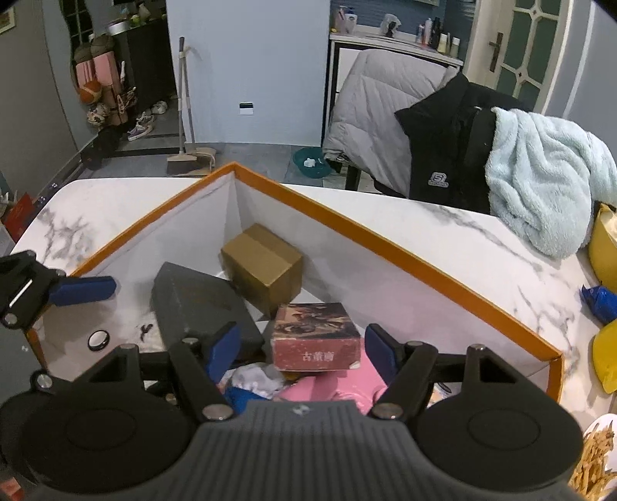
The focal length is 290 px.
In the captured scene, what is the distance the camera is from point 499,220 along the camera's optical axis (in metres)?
0.374

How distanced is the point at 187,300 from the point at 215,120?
5.708 feet

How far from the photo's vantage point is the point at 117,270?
17.9 centimetres

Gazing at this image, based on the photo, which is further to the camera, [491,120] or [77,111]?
[77,111]

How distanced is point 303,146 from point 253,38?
2.516ft

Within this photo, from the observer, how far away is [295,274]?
24.7 centimetres

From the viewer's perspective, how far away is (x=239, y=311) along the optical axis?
225 mm

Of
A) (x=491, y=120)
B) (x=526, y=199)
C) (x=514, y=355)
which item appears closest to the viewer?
(x=514, y=355)

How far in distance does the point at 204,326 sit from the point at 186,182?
11.60 inches

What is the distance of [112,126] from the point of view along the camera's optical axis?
196.9 centimetres

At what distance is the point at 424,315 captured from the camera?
190 mm

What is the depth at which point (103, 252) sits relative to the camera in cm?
16.2

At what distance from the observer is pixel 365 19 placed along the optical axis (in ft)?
4.645

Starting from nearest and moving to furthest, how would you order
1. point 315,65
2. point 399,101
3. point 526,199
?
point 526,199
point 399,101
point 315,65

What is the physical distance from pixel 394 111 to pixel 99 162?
221.7 centimetres

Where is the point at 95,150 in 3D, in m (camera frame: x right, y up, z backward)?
(-1.699, 0.895, -1.774)

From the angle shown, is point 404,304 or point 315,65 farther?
point 315,65

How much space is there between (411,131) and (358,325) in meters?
0.513

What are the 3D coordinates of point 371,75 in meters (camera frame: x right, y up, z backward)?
(0.165, 0.456, -0.594)

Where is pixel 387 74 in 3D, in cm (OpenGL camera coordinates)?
(20.0, 44.8, -57.2)

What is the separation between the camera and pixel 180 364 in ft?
0.251

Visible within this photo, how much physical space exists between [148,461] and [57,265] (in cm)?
40.4
